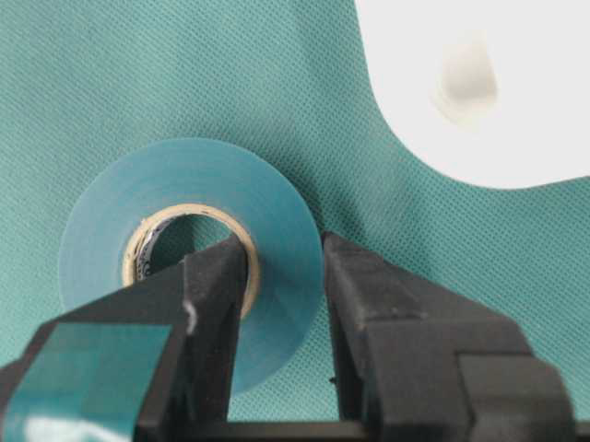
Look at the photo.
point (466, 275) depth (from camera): 0.177 meters
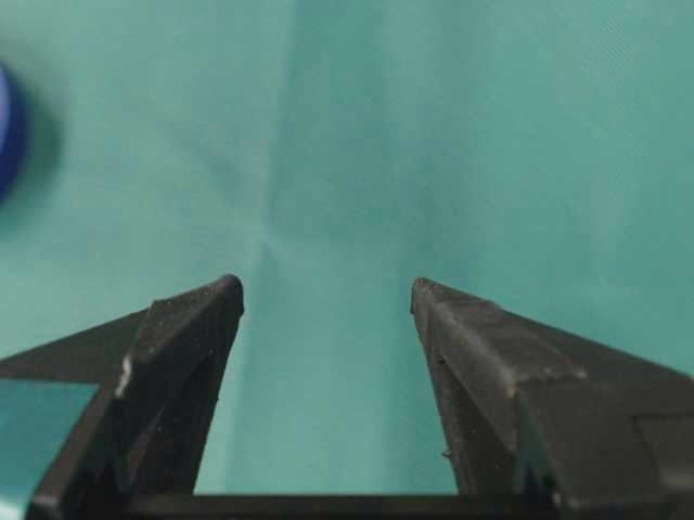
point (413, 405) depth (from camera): 0.223 meters
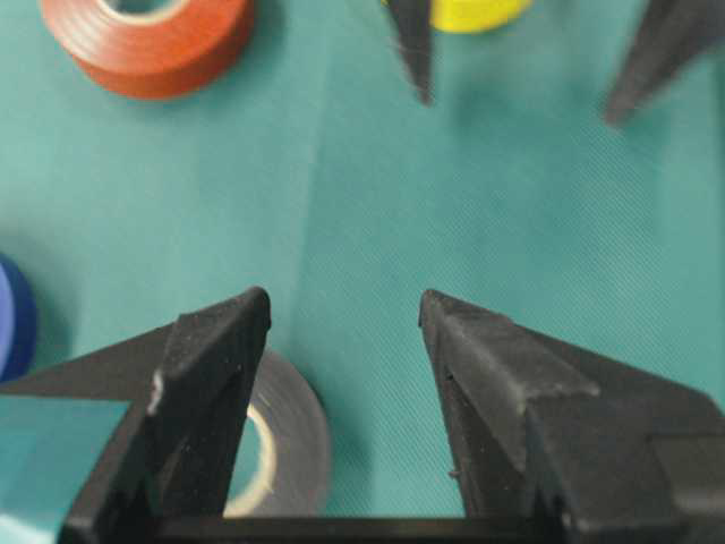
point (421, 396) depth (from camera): 0.241 meters
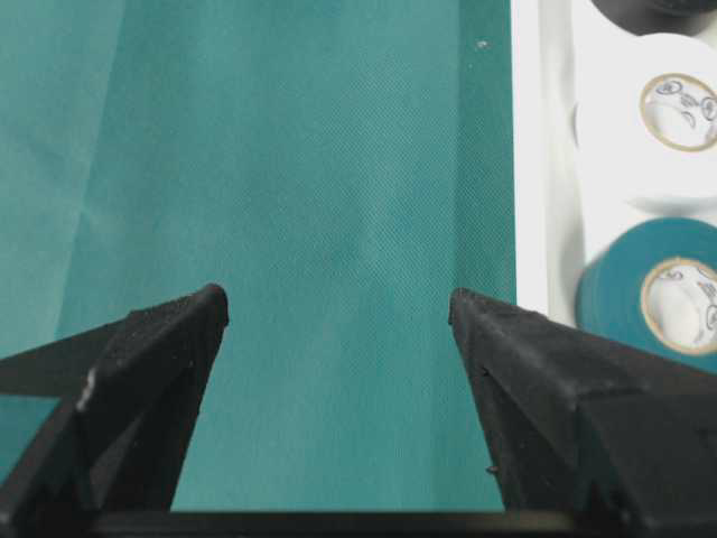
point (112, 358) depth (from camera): 0.101 meters
